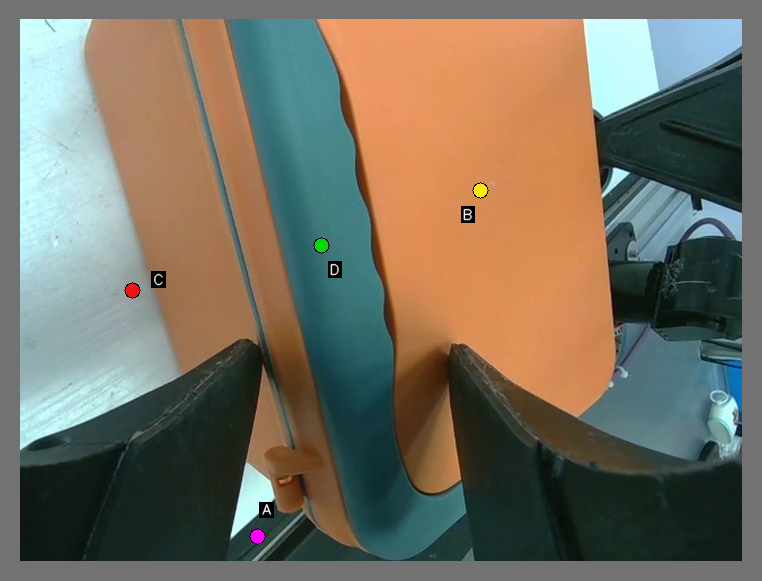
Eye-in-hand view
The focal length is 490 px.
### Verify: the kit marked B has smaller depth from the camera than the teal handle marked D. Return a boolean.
false

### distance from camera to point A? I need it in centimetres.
28.1

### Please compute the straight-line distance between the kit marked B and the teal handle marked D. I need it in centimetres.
6.3

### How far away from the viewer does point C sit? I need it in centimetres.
23.2

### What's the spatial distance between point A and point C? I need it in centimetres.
16.0

